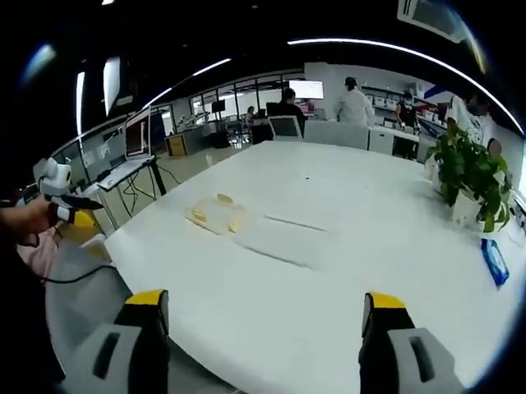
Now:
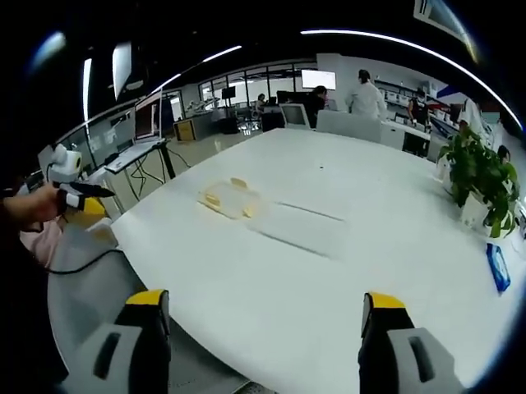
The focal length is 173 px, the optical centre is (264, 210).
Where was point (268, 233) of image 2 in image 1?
[253, 247]
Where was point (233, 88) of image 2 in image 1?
[223, 101]
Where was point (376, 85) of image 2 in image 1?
[363, 91]
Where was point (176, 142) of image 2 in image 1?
[167, 157]
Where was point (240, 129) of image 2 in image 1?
[231, 142]
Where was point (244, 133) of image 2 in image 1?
[235, 146]
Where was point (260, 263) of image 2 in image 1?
[246, 277]
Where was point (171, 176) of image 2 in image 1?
[162, 193]
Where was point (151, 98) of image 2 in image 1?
[140, 116]
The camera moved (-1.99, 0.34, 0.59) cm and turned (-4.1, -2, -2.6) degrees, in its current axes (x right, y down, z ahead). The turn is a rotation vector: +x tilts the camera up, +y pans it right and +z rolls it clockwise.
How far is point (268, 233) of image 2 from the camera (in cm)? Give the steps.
Same point in image 1: (253, 247)
Lens distortion: small
Corrected for the turn = (253, 247) rotated by (4.1, 2, 2.6) degrees = (258, 234)
Shift in x = 258 - 268 = -10 px
Pixels from centre = 258 - 264 = -6 px
Depth = (focal length × move right - pixels from centre × move ahead) / shift = (173 × (-1.99) - (-6) × 0.59) / (-10) = (-344.27 - (-3.54)) / (-10) = -340.73 / (-10) = 34.1 cm
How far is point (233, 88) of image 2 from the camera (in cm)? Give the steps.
Same point in image 1: (223, 101)
Lens distortion: too large to triangulate
Depth ≈ 383.3 cm
